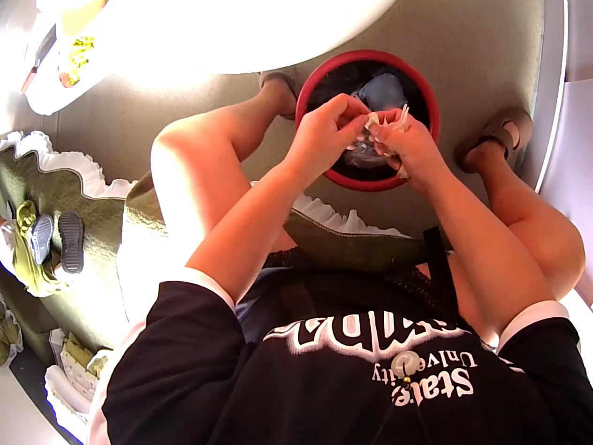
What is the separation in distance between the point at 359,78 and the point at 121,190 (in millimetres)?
746

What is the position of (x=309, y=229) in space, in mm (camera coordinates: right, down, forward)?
(24, 13, 541)

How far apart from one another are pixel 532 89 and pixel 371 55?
0.553m

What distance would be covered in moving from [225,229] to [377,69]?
0.347 metres

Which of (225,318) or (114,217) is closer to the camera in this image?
(225,318)

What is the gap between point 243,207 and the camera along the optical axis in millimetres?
335

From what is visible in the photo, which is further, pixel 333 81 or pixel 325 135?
pixel 333 81

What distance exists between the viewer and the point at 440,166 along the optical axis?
0.312m

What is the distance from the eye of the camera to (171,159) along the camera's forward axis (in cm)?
35.7

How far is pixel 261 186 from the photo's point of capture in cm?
34.1

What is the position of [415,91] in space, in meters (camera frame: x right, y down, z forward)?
(0.189, -0.211, 0.402)

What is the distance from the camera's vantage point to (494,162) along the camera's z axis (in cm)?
48.2

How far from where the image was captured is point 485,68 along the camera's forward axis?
0.552 meters

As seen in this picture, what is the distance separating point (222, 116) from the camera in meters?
0.426

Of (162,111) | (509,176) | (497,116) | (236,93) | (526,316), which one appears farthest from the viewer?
(162,111)

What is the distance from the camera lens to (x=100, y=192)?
0.753 m

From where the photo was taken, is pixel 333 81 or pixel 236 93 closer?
pixel 333 81

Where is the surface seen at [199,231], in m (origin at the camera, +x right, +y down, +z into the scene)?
(-0.133, 0.013, 0.377)

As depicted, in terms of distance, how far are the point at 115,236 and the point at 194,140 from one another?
443 millimetres

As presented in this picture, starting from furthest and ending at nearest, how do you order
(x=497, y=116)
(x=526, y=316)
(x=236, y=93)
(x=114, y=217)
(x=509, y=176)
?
(x=236, y=93)
(x=114, y=217)
(x=497, y=116)
(x=509, y=176)
(x=526, y=316)

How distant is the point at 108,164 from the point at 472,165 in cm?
135.2

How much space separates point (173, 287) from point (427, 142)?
1.108 ft

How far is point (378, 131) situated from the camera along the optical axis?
34.2 centimetres
